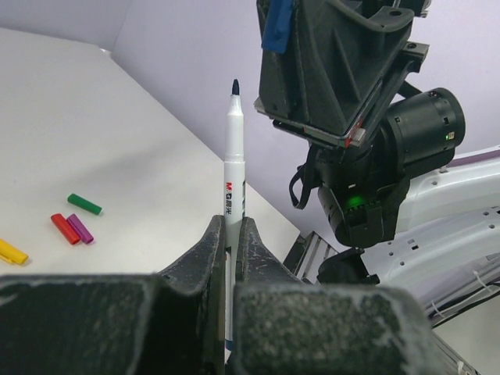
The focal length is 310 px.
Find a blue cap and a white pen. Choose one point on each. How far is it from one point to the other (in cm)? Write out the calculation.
Blue cap: pixel (278, 23), depth ≈ 12.5 cm
White pen: pixel (233, 158), depth ≈ 13.6 cm
Difference across the image ≈ 5.8 cm
Depth difference = 13.6 - 12.5 = 1.1 cm
Total distance = √(difference across the image² + depth difference²) = √(5.8² + 1.1²) = 5.9 cm
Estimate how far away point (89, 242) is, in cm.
36.4
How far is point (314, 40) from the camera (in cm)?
13.4
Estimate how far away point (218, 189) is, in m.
0.635
